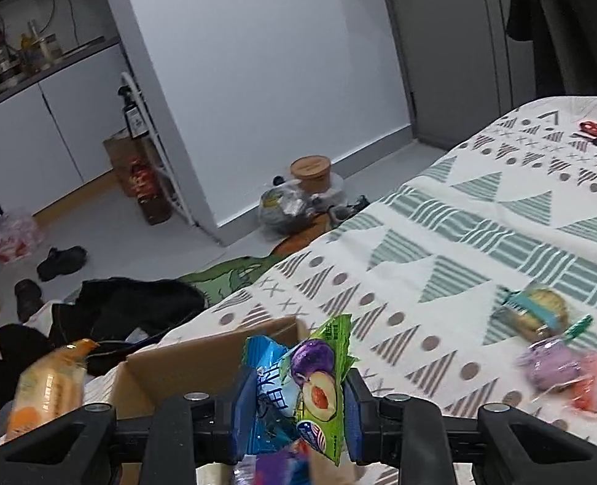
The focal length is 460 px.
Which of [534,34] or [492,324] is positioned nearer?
[492,324]

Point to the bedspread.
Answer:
(593,242)

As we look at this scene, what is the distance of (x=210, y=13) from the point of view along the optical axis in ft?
4.169

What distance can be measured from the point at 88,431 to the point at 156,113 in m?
1.508

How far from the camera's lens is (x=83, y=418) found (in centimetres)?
8.3

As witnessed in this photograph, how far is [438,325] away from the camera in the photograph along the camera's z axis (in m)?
0.401

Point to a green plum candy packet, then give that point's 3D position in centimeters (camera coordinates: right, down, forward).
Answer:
(320, 382), at (0.6, 4.2, 13.2)

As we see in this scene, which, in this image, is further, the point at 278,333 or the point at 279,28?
the point at 279,28

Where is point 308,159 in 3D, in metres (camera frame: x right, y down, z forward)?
(0.032, -0.284, 1.552)

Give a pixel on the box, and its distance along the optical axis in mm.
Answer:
(187, 365), 347 mm

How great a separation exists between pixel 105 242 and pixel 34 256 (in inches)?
19.01

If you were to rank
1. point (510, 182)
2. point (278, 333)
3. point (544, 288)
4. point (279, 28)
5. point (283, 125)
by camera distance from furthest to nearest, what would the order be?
point (283, 125), point (279, 28), point (510, 182), point (544, 288), point (278, 333)

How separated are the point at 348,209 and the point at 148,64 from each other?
747 millimetres

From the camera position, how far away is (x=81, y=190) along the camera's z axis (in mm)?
2370

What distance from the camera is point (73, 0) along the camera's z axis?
7.755 feet

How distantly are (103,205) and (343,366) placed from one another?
234.9cm

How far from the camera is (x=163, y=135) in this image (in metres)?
1.513

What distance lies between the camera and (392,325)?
418 millimetres

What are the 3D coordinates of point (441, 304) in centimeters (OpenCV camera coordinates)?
(13.9, 6.0, 42.9)

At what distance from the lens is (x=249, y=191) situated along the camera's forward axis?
5.125ft
